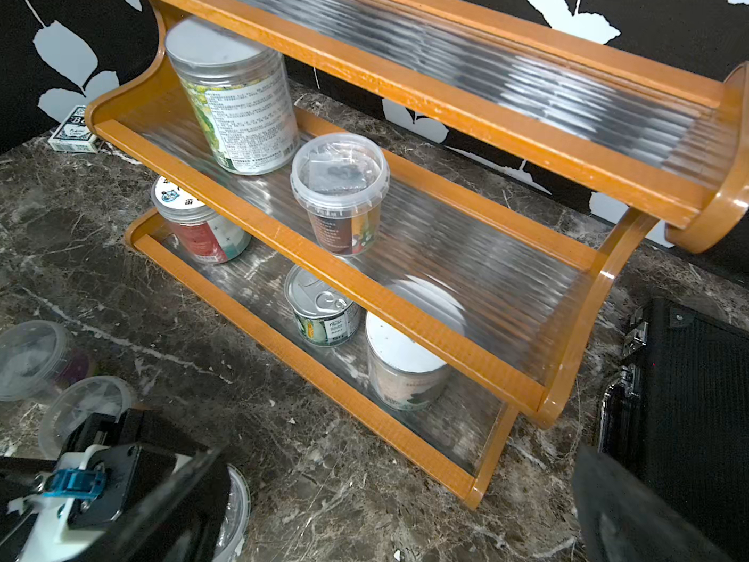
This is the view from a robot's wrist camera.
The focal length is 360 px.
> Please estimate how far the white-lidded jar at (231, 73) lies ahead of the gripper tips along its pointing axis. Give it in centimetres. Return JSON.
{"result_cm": 23}
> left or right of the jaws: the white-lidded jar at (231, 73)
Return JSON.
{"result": "left"}
